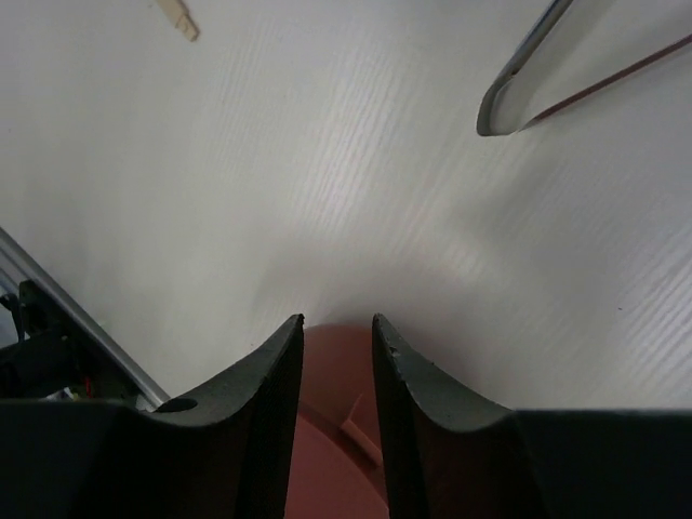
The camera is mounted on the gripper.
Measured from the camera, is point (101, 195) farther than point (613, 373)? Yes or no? Yes
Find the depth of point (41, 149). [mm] 394 millimetres
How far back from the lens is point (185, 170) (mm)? 303 millimetres
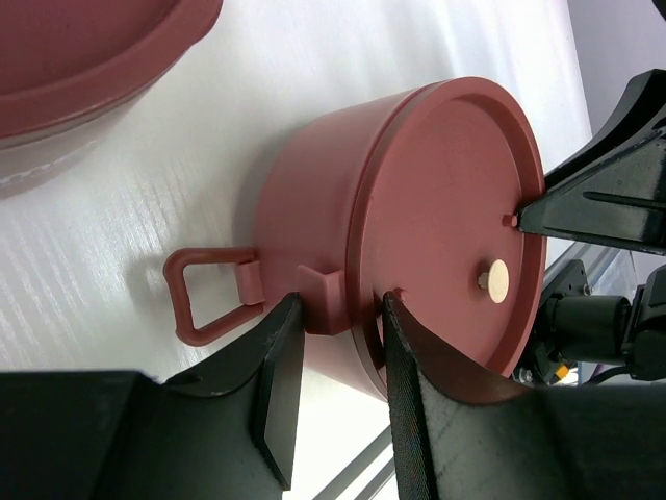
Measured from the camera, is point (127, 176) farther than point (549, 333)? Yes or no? No
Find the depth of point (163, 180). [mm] 173 millimetres
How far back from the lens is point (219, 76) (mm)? 192 millimetres
